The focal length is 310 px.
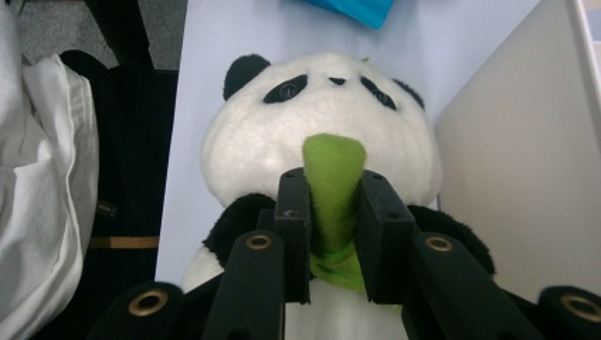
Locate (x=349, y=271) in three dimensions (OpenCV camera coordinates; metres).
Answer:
(0.016, 0.034, 0.104)

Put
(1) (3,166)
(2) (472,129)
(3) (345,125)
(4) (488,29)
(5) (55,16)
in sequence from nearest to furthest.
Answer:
(3) (345,125) → (2) (472,129) → (1) (3,166) → (4) (488,29) → (5) (55,16)

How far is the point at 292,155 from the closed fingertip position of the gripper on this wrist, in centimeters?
2.1

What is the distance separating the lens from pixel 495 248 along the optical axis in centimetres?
17.0

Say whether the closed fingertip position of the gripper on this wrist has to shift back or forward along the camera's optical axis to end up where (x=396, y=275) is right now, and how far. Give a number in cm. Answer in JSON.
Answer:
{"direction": "back", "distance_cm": 3.7}

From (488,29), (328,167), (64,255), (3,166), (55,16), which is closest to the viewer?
(328,167)

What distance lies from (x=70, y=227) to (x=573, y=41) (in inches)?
14.44

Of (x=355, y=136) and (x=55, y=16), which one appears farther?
(x=55, y=16)

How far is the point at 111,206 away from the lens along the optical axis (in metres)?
0.32

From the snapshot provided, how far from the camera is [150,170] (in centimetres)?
32.7

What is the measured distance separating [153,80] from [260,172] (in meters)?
0.32

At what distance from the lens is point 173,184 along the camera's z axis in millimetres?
246

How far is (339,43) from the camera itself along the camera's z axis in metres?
0.29

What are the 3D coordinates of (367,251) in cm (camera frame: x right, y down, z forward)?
(1.8, 2.2, 8.3)

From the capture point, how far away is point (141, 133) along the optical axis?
0.33 m

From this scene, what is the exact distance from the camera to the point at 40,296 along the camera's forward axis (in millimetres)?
261

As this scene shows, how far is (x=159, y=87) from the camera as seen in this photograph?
373 millimetres

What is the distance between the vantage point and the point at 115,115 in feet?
1.03

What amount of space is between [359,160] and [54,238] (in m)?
0.30

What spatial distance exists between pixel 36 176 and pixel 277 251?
28.6 cm

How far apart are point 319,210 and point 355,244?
0.02 metres

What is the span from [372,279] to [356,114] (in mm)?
76

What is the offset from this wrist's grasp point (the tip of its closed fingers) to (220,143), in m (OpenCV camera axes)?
(-0.047, -0.019, 0.033)

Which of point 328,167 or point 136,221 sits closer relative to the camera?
point 328,167

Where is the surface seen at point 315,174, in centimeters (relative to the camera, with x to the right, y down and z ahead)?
(0.4, 0.2, 9.5)

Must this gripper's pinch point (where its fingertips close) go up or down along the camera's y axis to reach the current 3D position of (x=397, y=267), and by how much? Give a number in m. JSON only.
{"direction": "down", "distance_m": 0.017}

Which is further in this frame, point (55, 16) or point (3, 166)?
point (55, 16)
